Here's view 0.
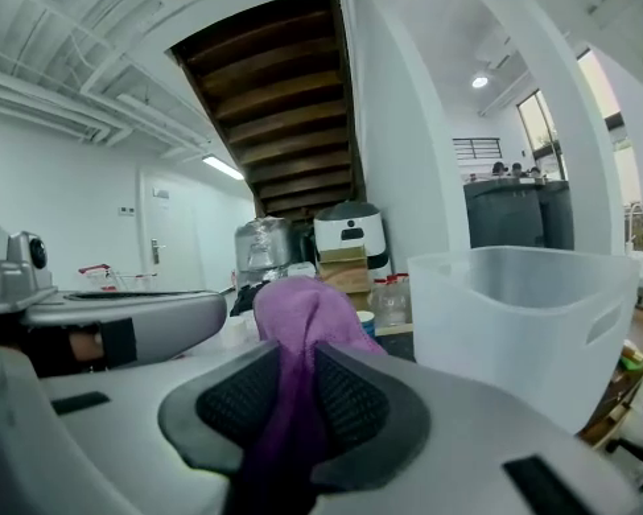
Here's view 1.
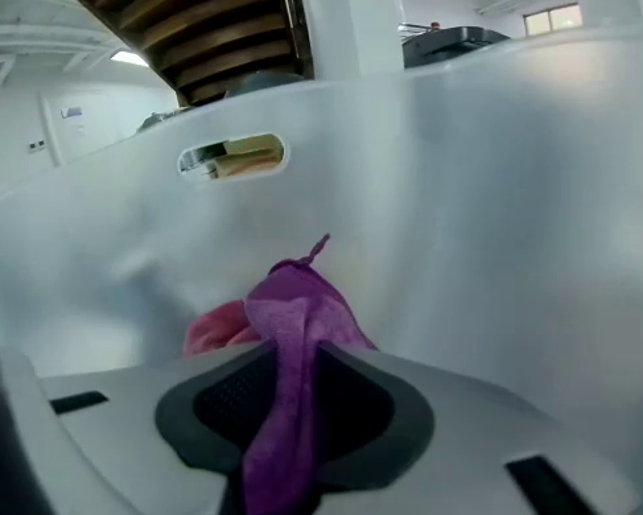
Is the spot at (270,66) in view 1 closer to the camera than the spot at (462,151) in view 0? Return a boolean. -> True
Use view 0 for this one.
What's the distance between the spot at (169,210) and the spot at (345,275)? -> ~2.64 m
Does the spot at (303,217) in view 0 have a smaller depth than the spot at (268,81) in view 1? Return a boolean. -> False
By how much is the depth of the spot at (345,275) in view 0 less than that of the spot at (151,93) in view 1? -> 0.70 m
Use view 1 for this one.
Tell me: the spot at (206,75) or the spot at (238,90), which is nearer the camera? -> The spot at (238,90)
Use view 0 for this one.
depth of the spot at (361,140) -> ~2.10 m
